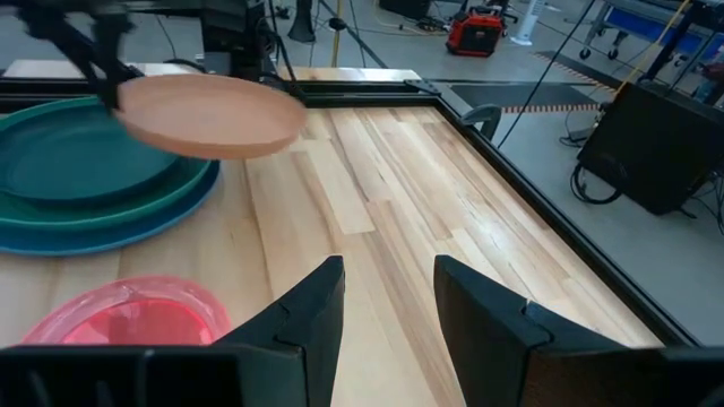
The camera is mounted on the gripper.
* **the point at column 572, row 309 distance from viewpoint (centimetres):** 40.7
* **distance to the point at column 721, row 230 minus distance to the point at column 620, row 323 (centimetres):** 164.5
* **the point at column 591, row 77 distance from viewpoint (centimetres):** 372.9
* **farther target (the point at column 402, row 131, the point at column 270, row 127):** point at column 402, row 131
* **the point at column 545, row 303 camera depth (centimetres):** 40.6
